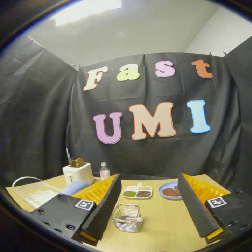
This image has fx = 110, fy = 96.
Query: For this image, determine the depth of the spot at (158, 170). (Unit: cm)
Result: 84.3 cm or so.
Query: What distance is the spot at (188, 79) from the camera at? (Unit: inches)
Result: 33.9 in or so.
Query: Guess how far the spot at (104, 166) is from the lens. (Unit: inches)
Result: I'd estimate 25.3 in.
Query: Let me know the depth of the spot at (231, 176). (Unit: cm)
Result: Depth: 52.8 cm.
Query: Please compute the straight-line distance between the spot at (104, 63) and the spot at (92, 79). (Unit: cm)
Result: It comes to 28.8 cm.
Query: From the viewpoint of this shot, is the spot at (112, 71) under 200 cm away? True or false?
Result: True.
